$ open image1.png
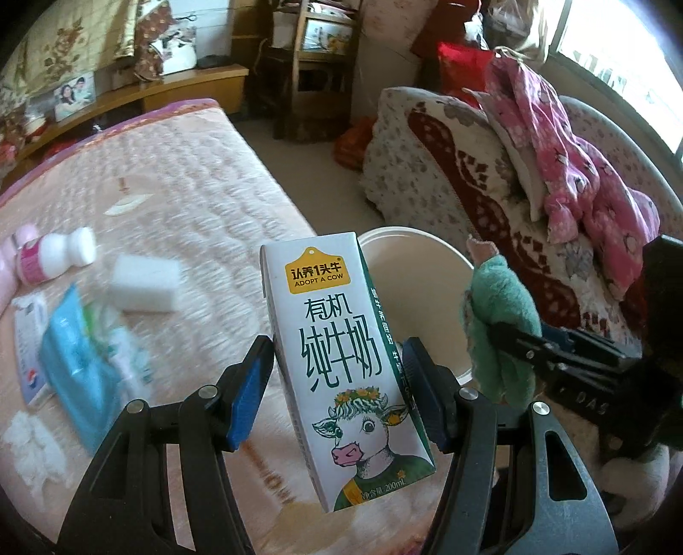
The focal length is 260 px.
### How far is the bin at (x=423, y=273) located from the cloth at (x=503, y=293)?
About 0.332 metres

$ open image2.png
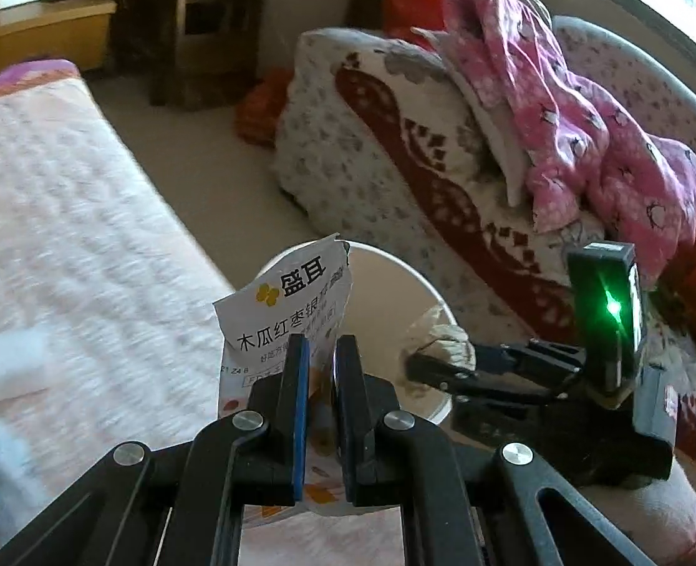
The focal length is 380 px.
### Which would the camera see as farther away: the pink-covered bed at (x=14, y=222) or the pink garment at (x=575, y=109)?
The pink garment

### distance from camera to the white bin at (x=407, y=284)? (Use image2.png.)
About 0.520 metres

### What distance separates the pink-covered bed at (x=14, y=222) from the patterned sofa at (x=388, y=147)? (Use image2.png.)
About 0.642 metres

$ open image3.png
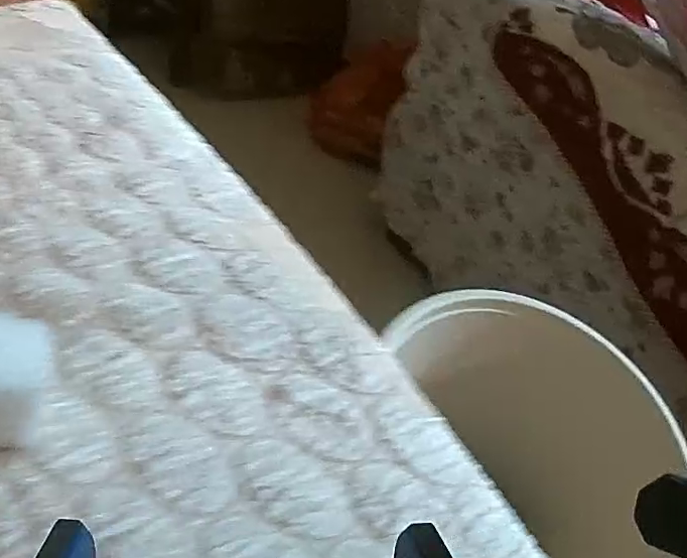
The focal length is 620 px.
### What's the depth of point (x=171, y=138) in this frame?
About 0.354 metres

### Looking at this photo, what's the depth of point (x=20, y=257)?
About 0.249 metres

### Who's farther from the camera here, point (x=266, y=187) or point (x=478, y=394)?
Point (x=266, y=187)

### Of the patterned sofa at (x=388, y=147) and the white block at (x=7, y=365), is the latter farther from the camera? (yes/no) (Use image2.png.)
No

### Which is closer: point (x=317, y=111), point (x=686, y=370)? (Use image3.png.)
Point (x=686, y=370)

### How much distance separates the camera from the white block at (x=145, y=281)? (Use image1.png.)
About 0.154 metres

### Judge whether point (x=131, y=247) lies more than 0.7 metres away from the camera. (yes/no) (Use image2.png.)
No

